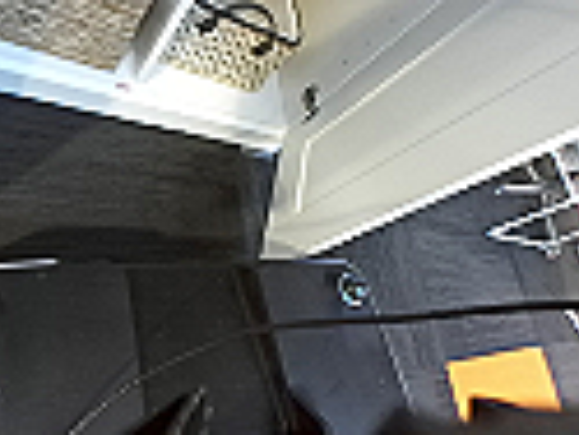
(1) how far away is the spot at <71, 229> from the camera in this shot
I need it in inches.
Solution: 28.3 inches
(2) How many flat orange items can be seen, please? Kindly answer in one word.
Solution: One
(3) How far into the scene is the white panelled door at pixel <433, 104>, counting from the camera? I need it in inches.
Solution: 25.8 inches
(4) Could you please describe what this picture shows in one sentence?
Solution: A blurry, tilted indoor view shows a pale panelled door, a dark floor, a thin dark cable, a flat orange item and some white wire-like frames at the right edge.
(5) Length of the straight line joining the spot at <71, 229> and the white panelled door at pixel <433, 104>? I need it in inches.
Solution: 25.2 inches
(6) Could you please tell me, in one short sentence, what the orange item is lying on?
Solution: The orange item is lying on the dark floor.
(7) Does the spot at <108, 381> or the spot at <511, 298> sit farther from the camera?
Solution: the spot at <511, 298>
